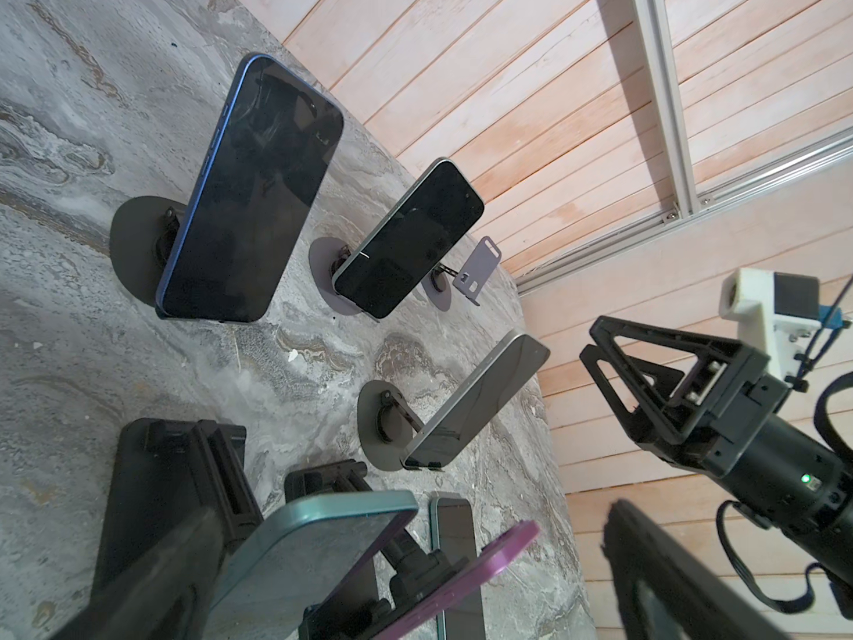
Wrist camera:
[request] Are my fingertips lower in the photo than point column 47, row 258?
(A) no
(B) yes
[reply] B
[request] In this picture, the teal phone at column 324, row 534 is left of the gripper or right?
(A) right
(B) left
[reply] B
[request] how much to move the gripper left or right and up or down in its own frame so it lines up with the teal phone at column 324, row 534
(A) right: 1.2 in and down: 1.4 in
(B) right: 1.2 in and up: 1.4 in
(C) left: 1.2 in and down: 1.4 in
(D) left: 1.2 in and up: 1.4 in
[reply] C
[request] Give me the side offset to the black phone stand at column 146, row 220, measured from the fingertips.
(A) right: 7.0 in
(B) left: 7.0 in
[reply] B
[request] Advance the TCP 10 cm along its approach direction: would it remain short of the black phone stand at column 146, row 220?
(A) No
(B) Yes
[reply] B
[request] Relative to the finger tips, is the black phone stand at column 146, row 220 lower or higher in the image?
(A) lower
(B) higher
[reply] B
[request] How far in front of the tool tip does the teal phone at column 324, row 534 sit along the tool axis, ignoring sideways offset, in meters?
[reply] 0.021 m
